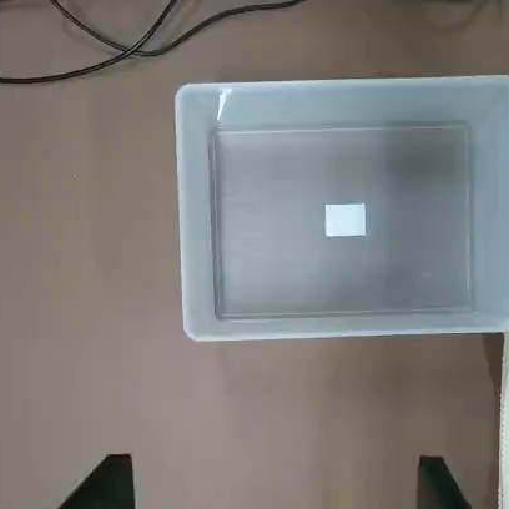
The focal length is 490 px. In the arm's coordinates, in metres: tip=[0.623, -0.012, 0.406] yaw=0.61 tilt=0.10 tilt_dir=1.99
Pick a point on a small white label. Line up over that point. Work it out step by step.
Small white label: pixel (344, 221)
Spot straight below the gripper: (296, 339)
Gap right in the image: about 0.056 m
Gap up in the image: about 0.136 m
Image right, in the arm's axes = (cos(yaw), sin(yaw)) = (cos(0.61), sin(0.61)) = (0.820, 0.573)
Image up, in the arm's axes = (-sin(yaw), cos(yaw)) = (-0.573, 0.820)
Move = gap right * image right + gap up * image up = 0.056 * (0.820, 0.573) + 0.136 * (-0.573, 0.820) = (-0.032, 0.144) m
Goal = tip + move = (0.623, -0.012) + (-0.032, 0.144) = (0.591, 0.132) m
Distance to move = sqrt((-0.032)^2 + 0.144^2) = 0.148 m
Lined up before moving (within 0.02 m)? 0.148 >= 0.02, so no
